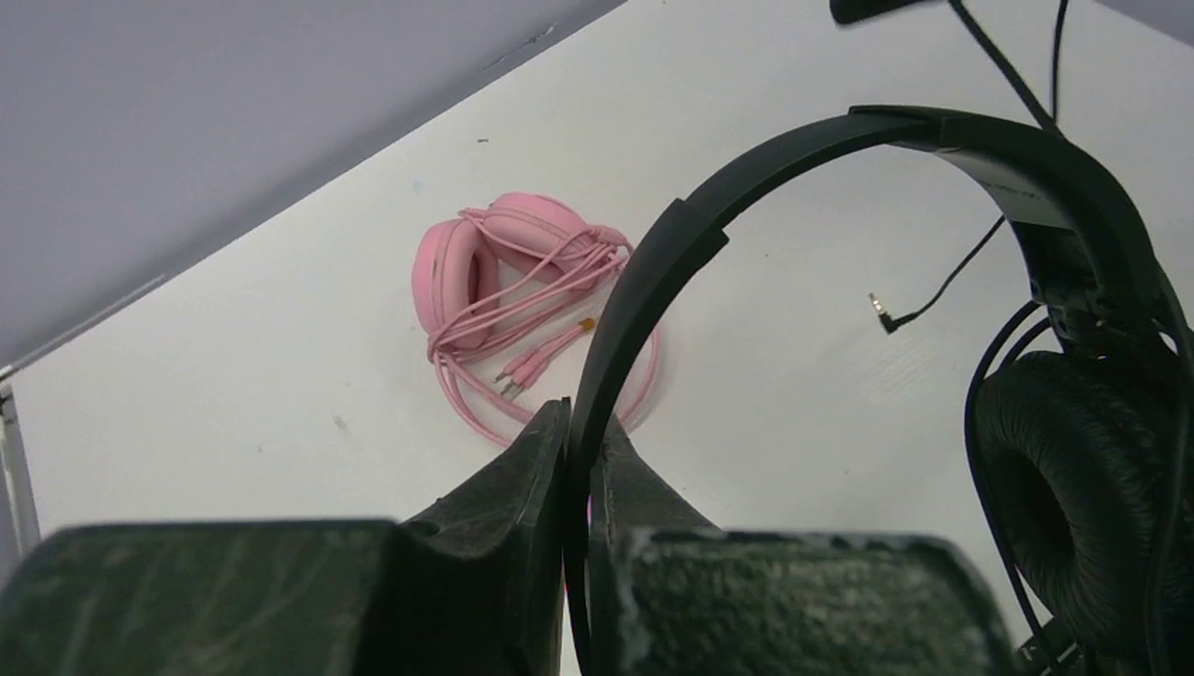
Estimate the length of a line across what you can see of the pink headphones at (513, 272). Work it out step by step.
Physical size ≈ 18.1 cm
Edges: (449, 401), (550, 198)
Apparent size = sqrt((550 - 449)^2 + (401 - 198)^2) = 227 px
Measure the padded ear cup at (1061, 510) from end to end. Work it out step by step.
Physical size ≈ 5.6 cm
Edges: (1047, 607), (1083, 361)
Apparent size = sqrt((1083 - 1047)^2 + (607 - 361)^2) = 249 px
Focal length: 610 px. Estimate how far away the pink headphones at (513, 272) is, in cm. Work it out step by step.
Depth = focal length * physical size / apparent size = 610 * 18.1 / 227 = 48.6 cm
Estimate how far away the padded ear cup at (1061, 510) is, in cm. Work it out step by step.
Depth = focal length * physical size / apparent size = 610 * 5.6 / 249 = 13.7 cm
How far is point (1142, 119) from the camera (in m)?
0.54
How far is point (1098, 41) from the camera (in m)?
0.58
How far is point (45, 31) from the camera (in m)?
0.46
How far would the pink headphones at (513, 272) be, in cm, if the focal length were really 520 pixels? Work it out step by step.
Depth = focal length * physical size / apparent size = 520 * 18.1 / 227 = 41.5 cm
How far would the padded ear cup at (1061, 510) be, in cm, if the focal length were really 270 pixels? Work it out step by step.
Depth = focal length * physical size / apparent size = 270 * 5.6 / 249 = 6.1 cm
